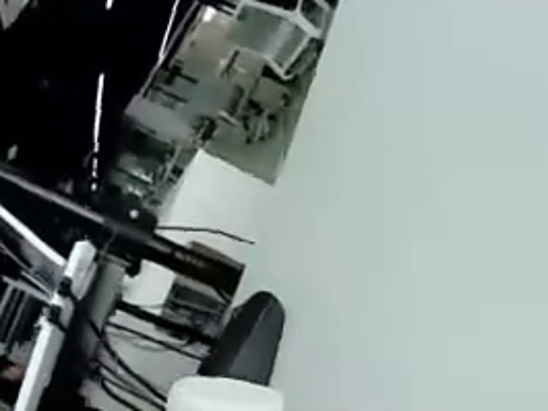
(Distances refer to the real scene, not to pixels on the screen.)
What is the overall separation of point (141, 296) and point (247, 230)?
0.527 metres

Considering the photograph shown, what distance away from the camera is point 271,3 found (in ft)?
9.304

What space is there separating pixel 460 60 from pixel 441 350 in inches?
6.34

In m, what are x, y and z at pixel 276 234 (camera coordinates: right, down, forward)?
(0.002, 0.026, 0.397)

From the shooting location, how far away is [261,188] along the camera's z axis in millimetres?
1944

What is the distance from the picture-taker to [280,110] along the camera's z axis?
4.550m

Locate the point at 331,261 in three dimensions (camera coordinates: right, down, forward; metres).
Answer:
(0.037, 0.035, 0.271)

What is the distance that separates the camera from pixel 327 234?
0.296 meters

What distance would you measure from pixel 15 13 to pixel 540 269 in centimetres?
367.2

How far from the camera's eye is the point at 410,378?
157 millimetres

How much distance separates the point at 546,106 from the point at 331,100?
0.941 feet

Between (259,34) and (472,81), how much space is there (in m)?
2.833

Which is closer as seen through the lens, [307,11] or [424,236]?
[424,236]

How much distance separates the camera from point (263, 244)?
41.9 cm

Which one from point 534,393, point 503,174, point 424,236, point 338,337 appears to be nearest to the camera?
point 534,393

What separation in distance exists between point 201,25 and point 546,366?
5777 mm

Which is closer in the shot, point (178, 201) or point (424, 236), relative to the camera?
point (424, 236)

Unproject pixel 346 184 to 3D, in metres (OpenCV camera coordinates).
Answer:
(0.051, -0.015, 0.306)

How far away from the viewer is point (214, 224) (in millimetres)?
1807

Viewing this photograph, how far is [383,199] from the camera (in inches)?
9.75

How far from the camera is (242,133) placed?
15.638 feet

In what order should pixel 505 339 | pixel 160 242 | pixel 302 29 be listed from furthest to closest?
1. pixel 302 29
2. pixel 160 242
3. pixel 505 339

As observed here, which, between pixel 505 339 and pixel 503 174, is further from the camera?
pixel 503 174
